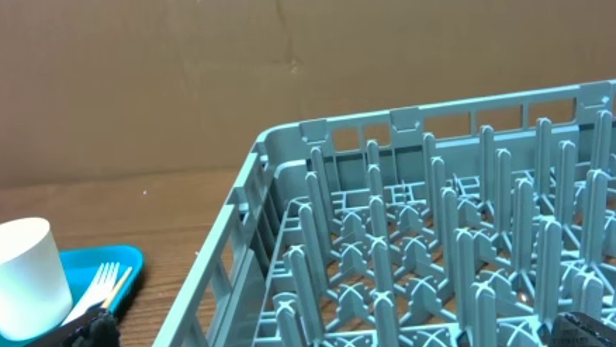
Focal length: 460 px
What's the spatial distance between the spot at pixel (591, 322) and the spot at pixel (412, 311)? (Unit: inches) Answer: Roughly 10.4 inches.
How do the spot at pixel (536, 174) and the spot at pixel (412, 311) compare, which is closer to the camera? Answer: It's the spot at pixel (412, 311).
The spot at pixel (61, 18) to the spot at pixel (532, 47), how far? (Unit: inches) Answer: Somewhere around 23.8 inches.
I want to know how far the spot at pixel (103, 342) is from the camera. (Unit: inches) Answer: Maybe 3.6 inches.
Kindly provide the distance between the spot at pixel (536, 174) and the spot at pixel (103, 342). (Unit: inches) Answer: I'd say 17.1 inches.
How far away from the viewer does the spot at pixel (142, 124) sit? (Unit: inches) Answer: The depth is 26.4 inches.
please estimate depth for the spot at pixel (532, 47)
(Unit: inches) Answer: Looks like 20.8 inches.
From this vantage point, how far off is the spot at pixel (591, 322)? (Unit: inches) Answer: Looks like 3.2 inches.
